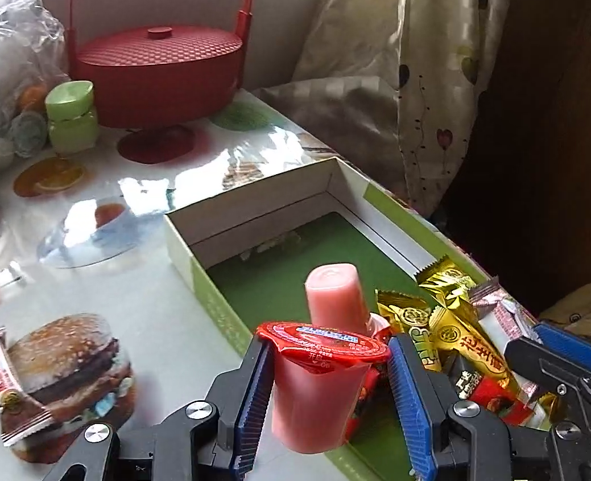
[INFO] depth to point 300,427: 0.108m
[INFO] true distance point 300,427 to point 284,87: 0.627m
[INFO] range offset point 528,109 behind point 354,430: 0.484m
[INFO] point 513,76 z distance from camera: 0.590m
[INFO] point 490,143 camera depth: 0.710m
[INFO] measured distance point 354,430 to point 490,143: 0.771m
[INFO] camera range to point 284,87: 0.625m
